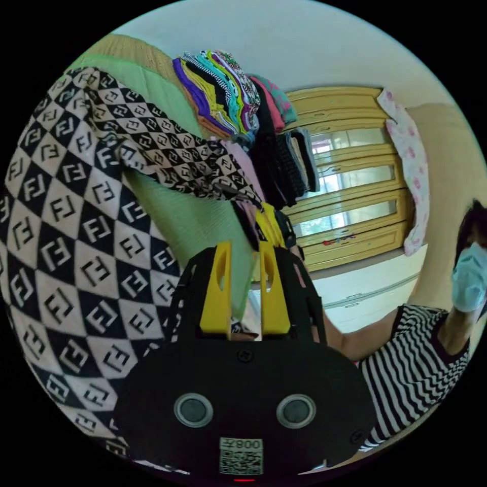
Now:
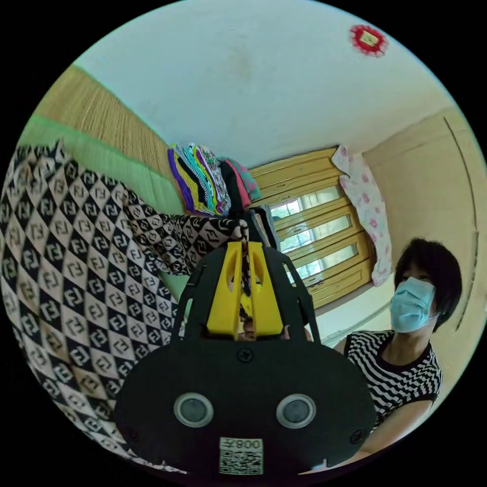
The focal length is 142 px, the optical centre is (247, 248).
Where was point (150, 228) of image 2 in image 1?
[129, 115]
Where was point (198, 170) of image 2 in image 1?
[214, 70]
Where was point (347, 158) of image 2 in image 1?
[393, 103]
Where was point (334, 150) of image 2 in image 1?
[378, 91]
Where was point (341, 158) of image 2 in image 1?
[387, 102]
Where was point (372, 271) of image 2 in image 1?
[406, 236]
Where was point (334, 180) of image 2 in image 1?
[380, 122]
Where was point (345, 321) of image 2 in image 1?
[368, 284]
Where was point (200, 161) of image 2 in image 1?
[217, 62]
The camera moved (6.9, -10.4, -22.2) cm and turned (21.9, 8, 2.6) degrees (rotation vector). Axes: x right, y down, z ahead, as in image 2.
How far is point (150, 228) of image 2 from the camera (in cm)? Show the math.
In image 1: (129, 115)
Lens distortion: too large to triangulate
Estimated depth ≈ 39.5 cm
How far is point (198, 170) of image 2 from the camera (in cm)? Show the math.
In image 1: (214, 70)
Lens distortion: too large to triangulate
Estimated depth ≈ 69.1 cm
